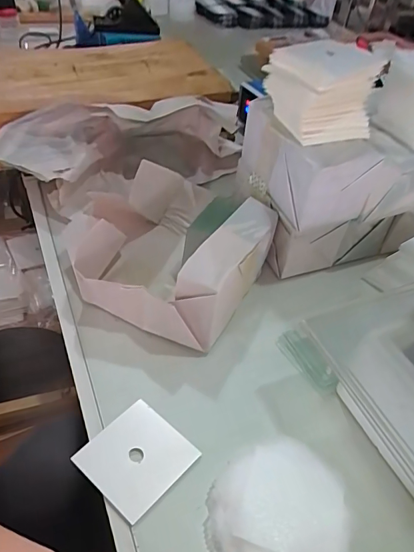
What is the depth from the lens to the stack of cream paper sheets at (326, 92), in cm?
53.1
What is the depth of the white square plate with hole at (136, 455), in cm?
43.7
